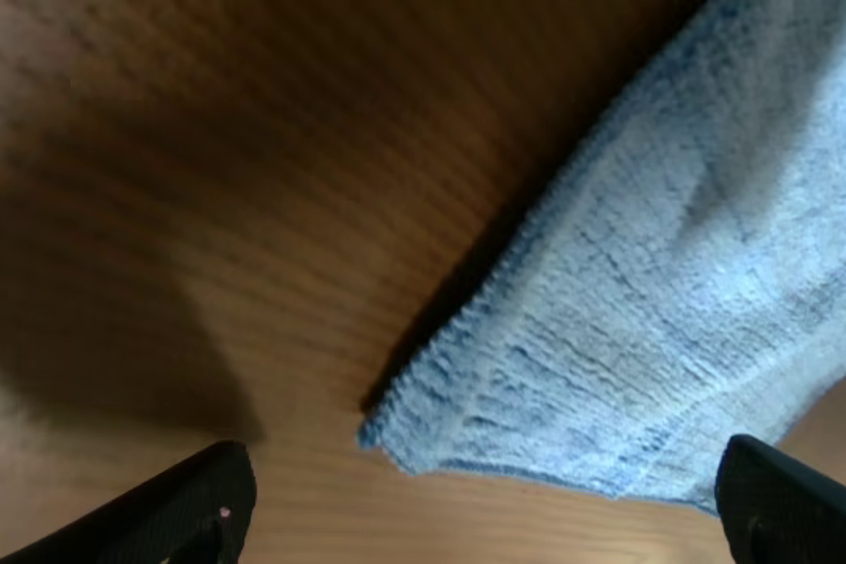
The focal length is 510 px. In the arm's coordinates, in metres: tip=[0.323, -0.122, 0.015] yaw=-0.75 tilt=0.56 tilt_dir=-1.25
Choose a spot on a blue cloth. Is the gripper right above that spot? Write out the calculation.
Blue cloth: pixel (744, 234)
Where the gripper would land: (421, 379)
Error right in the picture ≈ 0.097 m
Error up in the picture ≈ 0.007 m
Picture right, in the arm's axes = (cos(yaw), sin(yaw)) = (cos(-0.75), sin(-0.75)) = (0.732, -0.682)
Picture up, in the arm's axes = (-sin(yaw), cos(yaw)) = (0.682, 0.732)
Move = error right × picture right + error up × picture up = 0.097 × (0.732, -0.682) + 0.007 × (0.682, 0.732) = (0.076, -0.061) m
Target = tip + move = (0.323, -0.122) + (0.076, -0.061) = (0.399, -0.183) m
Length of the move = √(0.076² + (-0.061)²) = 0.097 m
Lined up (within 0.02 m)? 0.097 ≥ 0.02, so no
